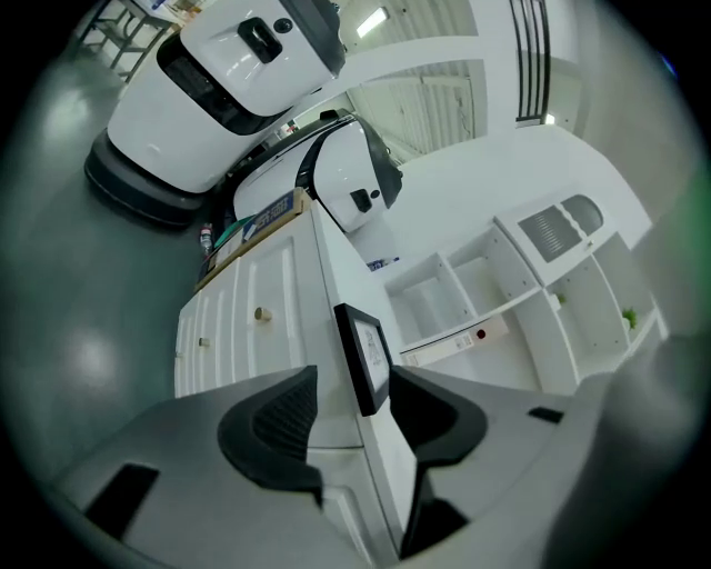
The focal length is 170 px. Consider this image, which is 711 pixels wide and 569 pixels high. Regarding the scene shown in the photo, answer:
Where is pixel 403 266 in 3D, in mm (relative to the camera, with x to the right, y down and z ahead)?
(177, -64, 584)

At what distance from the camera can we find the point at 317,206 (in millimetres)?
297

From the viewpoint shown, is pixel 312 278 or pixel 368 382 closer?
pixel 368 382

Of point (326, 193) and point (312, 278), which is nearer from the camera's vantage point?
point (312, 278)

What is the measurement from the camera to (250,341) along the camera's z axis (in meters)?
0.249

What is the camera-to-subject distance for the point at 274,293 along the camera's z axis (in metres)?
0.263

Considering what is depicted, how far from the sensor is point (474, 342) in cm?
39.2

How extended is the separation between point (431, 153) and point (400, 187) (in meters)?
0.920

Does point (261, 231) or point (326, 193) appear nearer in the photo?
point (261, 231)

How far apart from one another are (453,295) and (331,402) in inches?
21.27

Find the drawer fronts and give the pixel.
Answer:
[257,323]

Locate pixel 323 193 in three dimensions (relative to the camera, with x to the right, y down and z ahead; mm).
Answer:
(-140, -416, 713)

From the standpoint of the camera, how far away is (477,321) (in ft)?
1.354

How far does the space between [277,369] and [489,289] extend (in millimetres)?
820

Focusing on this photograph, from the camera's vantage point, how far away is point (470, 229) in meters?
0.516

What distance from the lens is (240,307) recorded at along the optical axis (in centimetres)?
29.1

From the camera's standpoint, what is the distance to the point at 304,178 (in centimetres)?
66.4

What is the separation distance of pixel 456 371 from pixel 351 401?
25.87 inches
